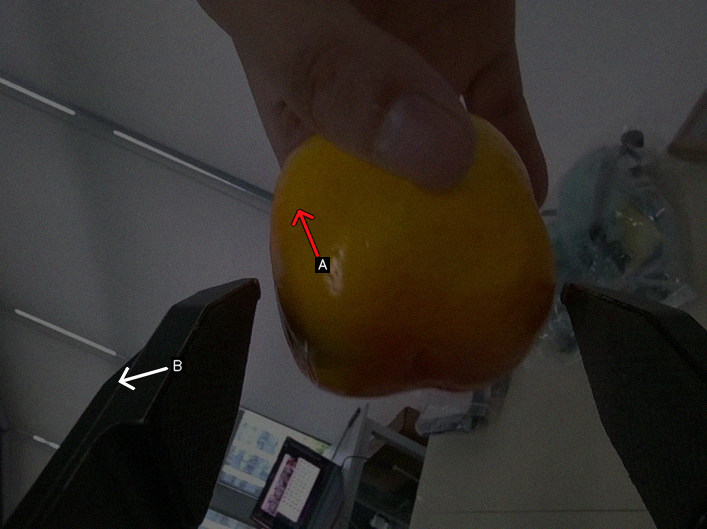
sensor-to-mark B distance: 6.5 centimeters
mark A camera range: 8.7 centimeters
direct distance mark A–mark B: 4.3 centimeters
